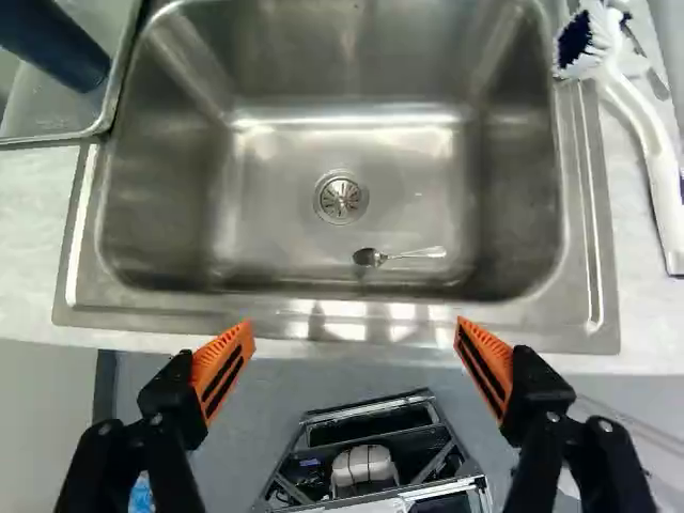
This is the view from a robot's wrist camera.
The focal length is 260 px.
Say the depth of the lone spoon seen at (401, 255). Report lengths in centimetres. In this image, the depth of the lone spoon seen at (401, 255) is roughly 45.7 centimetres.
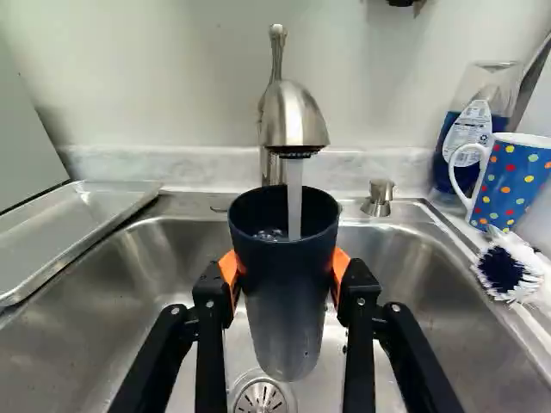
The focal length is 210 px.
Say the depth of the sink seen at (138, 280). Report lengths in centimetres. In this image, the depth of the sink seen at (138, 280) is roughly 37.8 centimetres.
